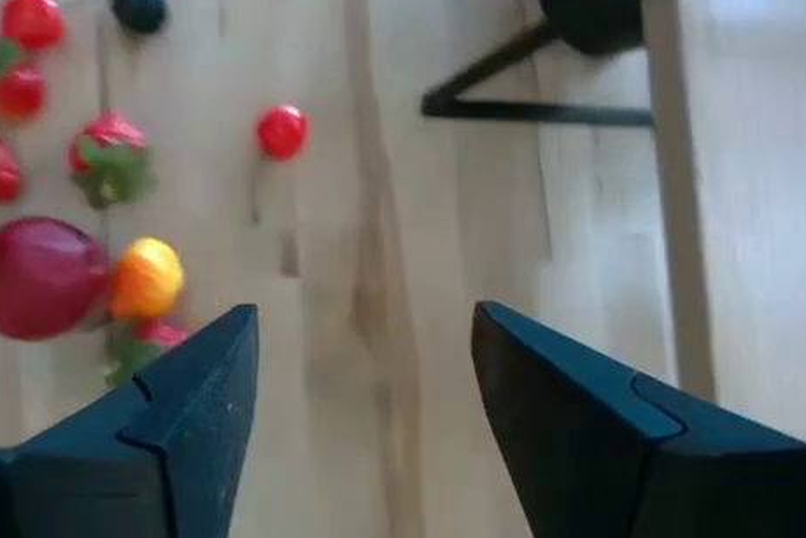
Prompt: Looking from the camera, on which side of the orange berry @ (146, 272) would you fail to find the red strawberry @ (9, 81), left or right?
Response: right

Prompt: Which side of centre would the orange berry appear on in a copy of this photo wrongly mirrored left-to-right twice, right or left?
Response: left

Prompt: Using the usual image convention with the origin at the top-left corner, which has a smaller row index: the orange berry or the red strawberry @ (9, 81)?
Response: the red strawberry

